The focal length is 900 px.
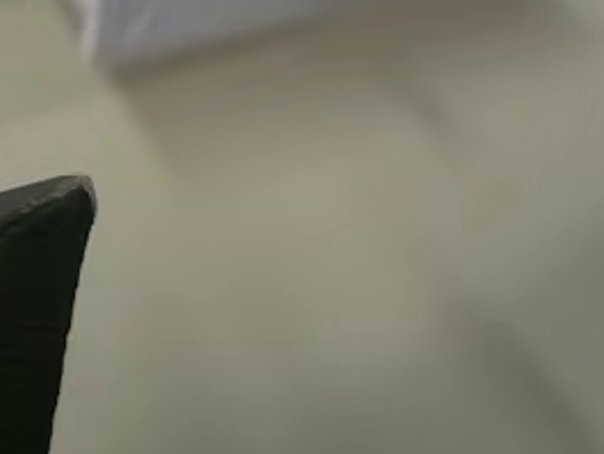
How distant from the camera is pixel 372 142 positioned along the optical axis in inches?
10.32

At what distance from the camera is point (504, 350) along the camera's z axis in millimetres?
227

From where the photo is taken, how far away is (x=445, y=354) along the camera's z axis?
224 mm

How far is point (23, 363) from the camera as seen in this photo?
7.9 cm

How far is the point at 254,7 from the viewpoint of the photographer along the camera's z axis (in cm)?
17.1

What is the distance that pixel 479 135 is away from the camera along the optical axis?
275mm
